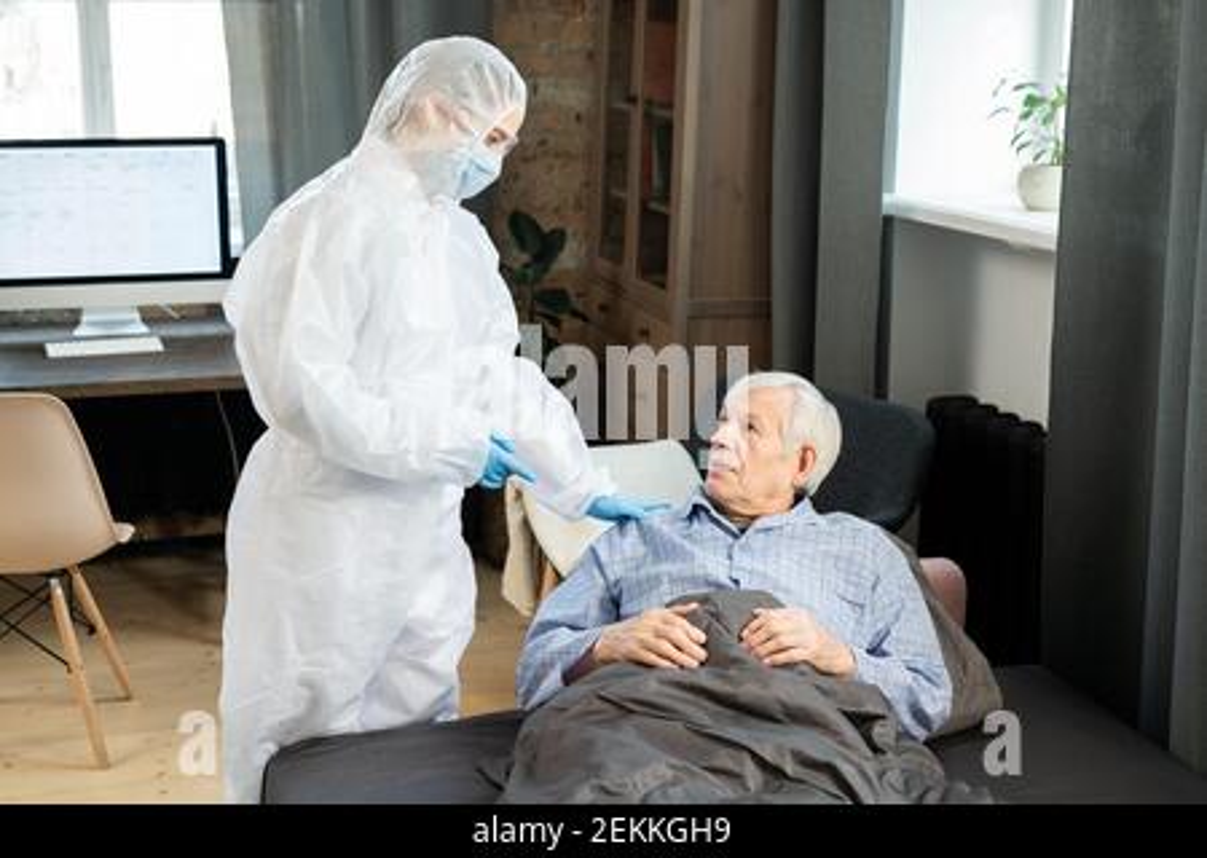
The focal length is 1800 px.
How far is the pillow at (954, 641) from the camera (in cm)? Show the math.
Edge pixels: (893, 534), (939, 737)
Physical size ≈ 28.7 cm
Size in pixels = √((939 − 893)² + (737 − 534)²) = 208 px
Depth = focal length × physical size / size in pixels = 1800 × 28.7 / 208 = 248.4 cm
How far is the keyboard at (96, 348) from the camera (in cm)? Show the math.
Edge pixels: (43, 350), (163, 344)
Physical size ≈ 26.7 cm
Size in pixels = √((163 − 43)² + (350 − 344)²) = 120 px
Depth = focal length × physical size / size in pixels = 1800 × 26.7 / 120 = 400.5 cm
